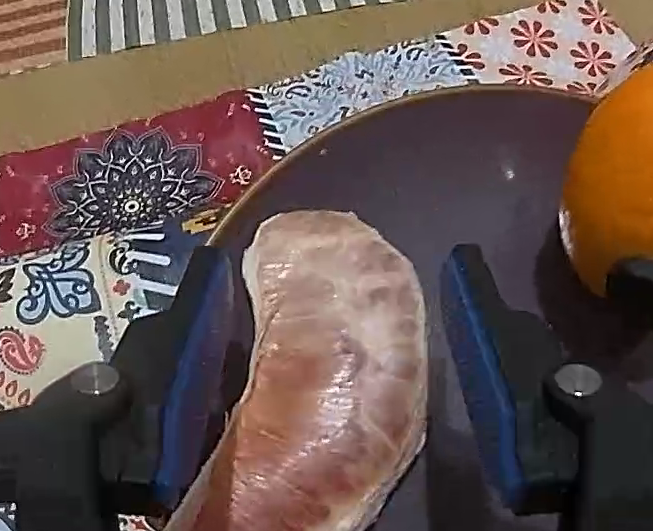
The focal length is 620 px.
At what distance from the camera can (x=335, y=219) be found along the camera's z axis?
6.29 inches

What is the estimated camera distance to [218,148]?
40.8cm

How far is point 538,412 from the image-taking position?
0.261 ft

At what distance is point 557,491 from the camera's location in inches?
2.83

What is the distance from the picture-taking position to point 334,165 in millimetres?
170

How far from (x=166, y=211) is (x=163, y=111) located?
0.261 ft

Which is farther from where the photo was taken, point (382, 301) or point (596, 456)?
point (382, 301)

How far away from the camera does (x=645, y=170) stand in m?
0.119

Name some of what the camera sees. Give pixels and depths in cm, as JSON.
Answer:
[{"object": "dark purple plate", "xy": [440, 163], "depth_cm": 17.5}, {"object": "peeled pink pomelo segment", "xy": [320, 413], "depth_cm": 13.5}]

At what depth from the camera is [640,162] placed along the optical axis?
12.0 centimetres

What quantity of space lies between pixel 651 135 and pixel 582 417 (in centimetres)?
7.5

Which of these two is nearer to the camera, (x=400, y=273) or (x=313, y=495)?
(x=313, y=495)

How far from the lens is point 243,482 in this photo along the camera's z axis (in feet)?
0.420

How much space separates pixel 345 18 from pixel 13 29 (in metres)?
0.282

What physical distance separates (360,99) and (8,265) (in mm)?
294

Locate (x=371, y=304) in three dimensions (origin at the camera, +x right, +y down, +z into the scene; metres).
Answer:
(0.010, 0.009, 0.145)

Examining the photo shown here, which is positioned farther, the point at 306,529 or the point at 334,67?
the point at 334,67

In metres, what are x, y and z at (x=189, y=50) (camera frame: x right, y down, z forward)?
(-0.106, -0.160, 0.438)
